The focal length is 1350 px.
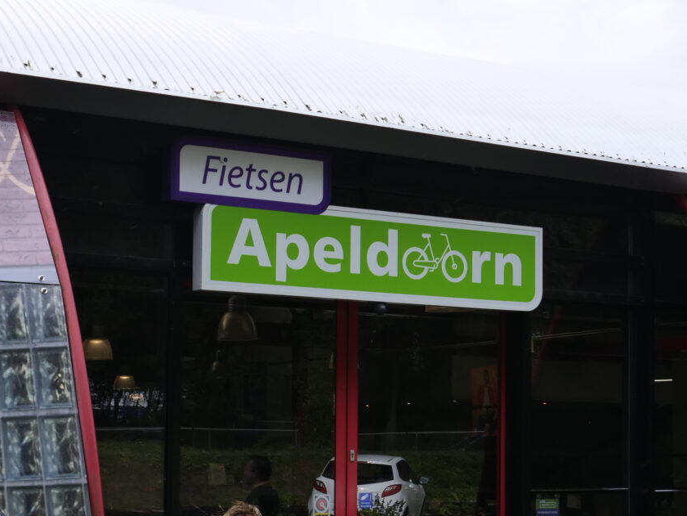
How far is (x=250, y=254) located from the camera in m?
7.59

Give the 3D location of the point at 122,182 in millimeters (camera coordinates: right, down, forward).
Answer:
(-1219, -413, 7481)

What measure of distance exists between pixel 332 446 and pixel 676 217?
10.3 feet

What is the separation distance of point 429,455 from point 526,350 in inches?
38.6

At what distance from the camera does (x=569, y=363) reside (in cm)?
933

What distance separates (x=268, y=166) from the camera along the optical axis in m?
7.68

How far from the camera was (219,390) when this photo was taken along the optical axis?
801cm

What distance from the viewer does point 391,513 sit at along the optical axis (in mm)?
8712

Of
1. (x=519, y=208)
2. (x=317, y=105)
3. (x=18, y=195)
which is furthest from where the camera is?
(x=519, y=208)

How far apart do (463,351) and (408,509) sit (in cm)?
114

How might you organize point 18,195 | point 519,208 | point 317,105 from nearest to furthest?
point 18,195 < point 317,105 < point 519,208

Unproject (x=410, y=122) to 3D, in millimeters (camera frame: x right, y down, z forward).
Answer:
(373, -755, 7686)

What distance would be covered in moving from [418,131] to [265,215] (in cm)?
98

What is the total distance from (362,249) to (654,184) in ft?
7.32

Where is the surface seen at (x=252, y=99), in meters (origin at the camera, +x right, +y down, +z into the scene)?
(-0.47, -0.82, 7.09)

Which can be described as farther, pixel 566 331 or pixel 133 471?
pixel 566 331

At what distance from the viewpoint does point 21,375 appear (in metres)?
5.89

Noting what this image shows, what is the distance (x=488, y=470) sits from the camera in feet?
30.1

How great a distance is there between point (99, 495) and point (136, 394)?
5.97 ft

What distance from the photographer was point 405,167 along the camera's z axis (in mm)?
8501

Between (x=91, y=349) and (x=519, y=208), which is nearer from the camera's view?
(x=91, y=349)

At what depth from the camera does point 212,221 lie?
7.47m

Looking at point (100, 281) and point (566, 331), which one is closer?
point (100, 281)
